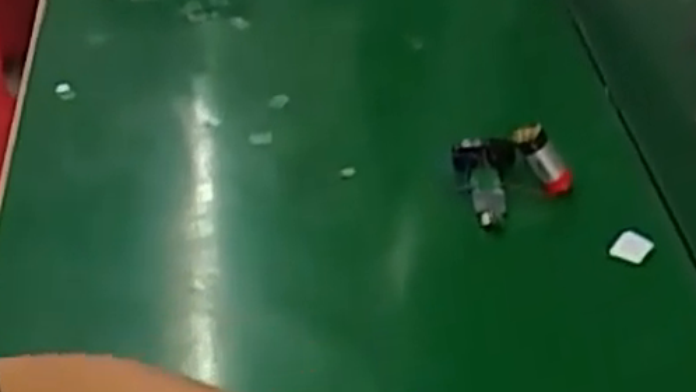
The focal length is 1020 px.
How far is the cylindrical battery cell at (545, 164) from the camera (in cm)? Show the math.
Opposite edges: (522, 126), (566, 195)
Actual span ≈ 4.1 cm
Span in the image = sqrt((566 - 522)^2 + (195 - 126)^2) = 82 px
Depth = focal length * actual span / span in the image = 1020 * 4.1 / 82 = 51.0 cm
